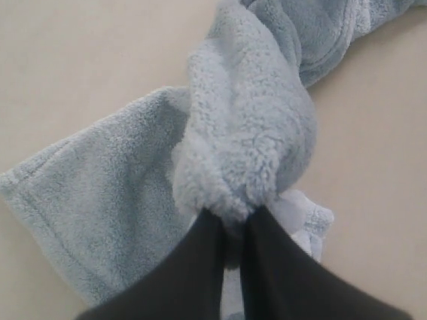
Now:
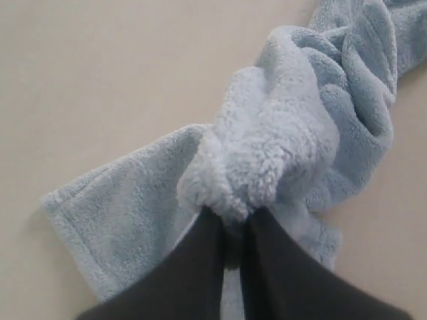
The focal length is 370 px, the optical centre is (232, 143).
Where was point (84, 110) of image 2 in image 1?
[42, 75]
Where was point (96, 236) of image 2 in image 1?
[60, 221]
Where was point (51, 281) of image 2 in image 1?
[10, 269]
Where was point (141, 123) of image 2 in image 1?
[109, 91]
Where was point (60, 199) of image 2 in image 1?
[16, 180]
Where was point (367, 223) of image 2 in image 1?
[355, 202]
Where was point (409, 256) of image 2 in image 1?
[397, 235]
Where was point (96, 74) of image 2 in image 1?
[55, 33]
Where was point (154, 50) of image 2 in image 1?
[123, 7]
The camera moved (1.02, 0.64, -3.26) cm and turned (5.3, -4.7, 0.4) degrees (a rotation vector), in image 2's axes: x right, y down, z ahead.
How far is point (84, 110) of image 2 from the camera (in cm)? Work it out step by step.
Match in image 1: (42, 75)
Lens distortion: small
Without the rotation = (42, 75) rotated by (-5.3, 4.7, -0.4) degrees = (81, 113)
Disparity in x = 81 − 84 = -3 px, too small to triangulate
Depth by eye ≈ 38.3 cm
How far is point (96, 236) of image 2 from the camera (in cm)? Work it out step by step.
Match in image 1: (60, 221)
Lens distortion: small
Without the rotation = (60, 221) rotated by (-5.3, 4.7, -0.4) degrees = (93, 255)
Disparity in y = 255 − 236 = 19 px
Pixels from centre = 255 − 143 = 112 px
Depth = (focal length × move down − pixels from centre × move ahead) / disparity = (370 × 0.64 − 112 × (-3.26)) / 19 = (236.8 − (-365.12)) / 19 = 601.92 / 19 = 31.7 cm
